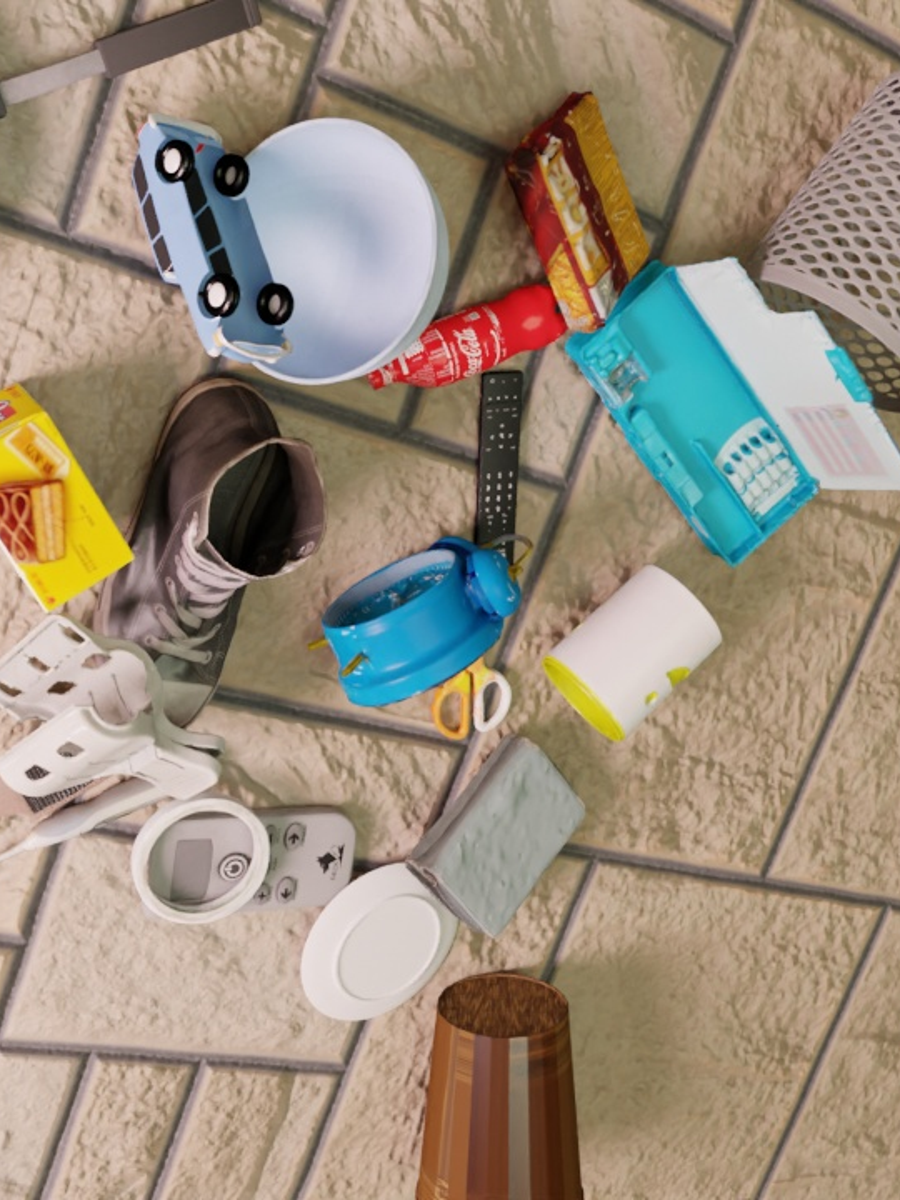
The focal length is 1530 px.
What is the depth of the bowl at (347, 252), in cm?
90.6
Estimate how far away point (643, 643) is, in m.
1.071
